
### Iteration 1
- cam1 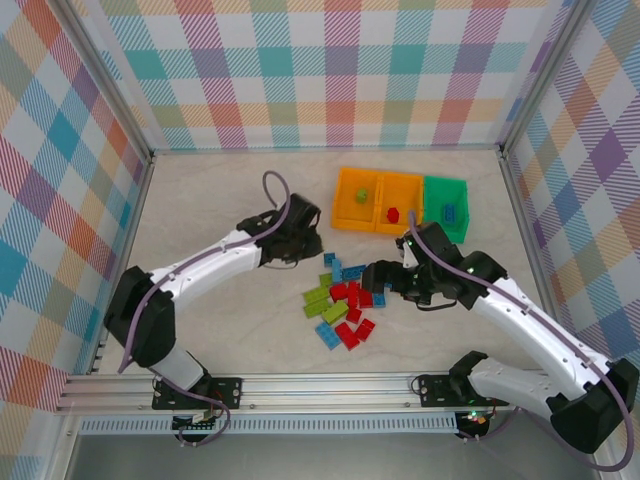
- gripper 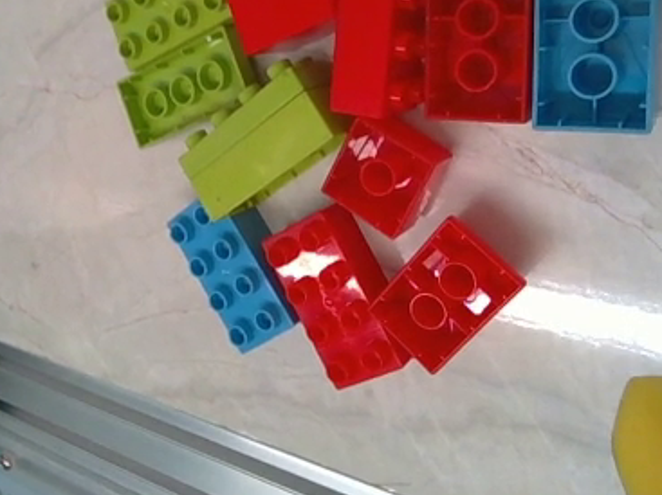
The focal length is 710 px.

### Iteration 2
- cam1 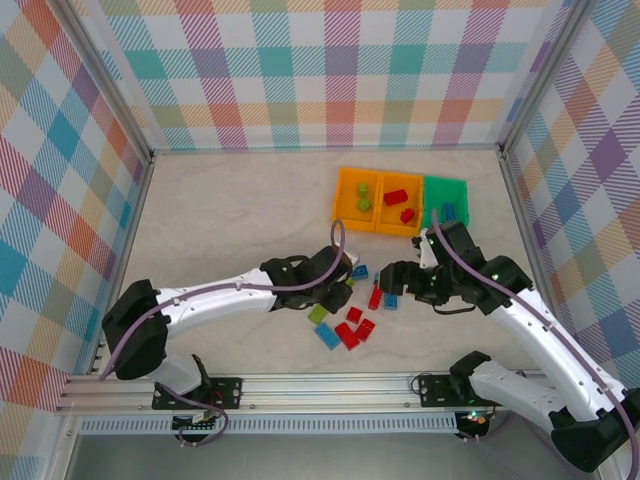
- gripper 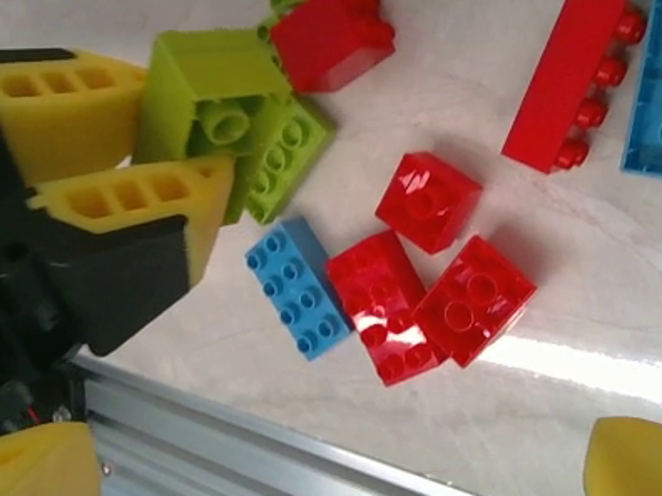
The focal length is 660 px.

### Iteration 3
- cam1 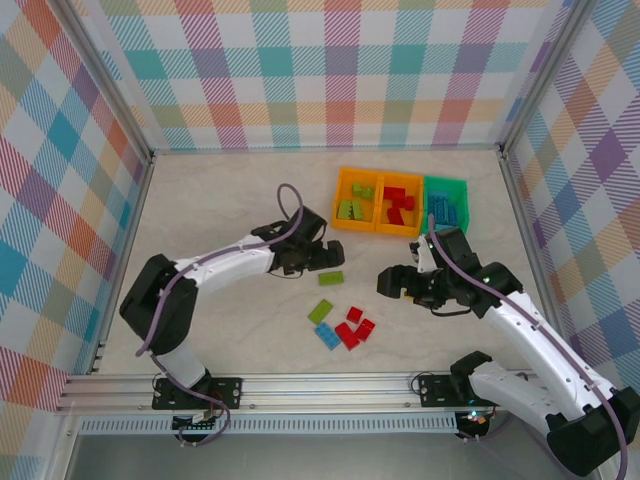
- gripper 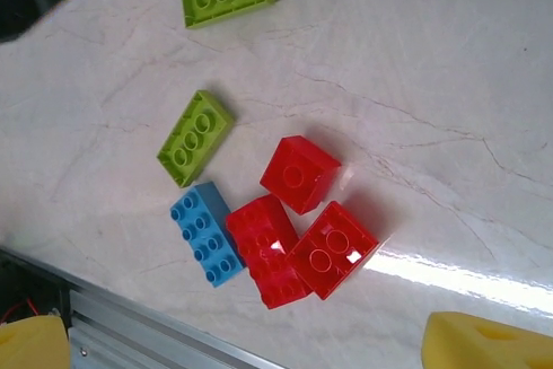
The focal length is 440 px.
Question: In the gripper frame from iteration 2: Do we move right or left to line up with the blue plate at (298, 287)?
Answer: left

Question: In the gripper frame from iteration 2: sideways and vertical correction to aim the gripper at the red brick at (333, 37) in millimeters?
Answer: 0 mm to the left / 14 mm up

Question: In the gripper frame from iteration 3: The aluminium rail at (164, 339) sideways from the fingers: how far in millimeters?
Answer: 62 mm to the left

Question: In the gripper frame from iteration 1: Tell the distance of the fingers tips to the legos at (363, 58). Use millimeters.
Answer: around 152 mm

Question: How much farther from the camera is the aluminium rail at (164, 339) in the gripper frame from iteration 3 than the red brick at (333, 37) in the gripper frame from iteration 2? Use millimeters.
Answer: 93 mm

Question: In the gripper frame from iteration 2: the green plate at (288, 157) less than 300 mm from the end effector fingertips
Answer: yep

